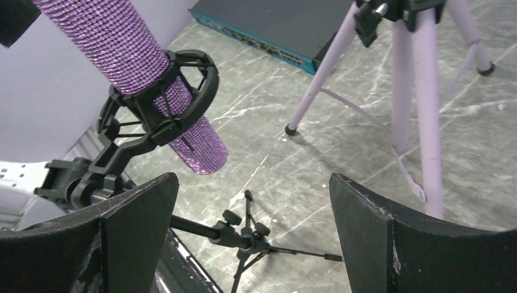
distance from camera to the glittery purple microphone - 14.4 centimetres
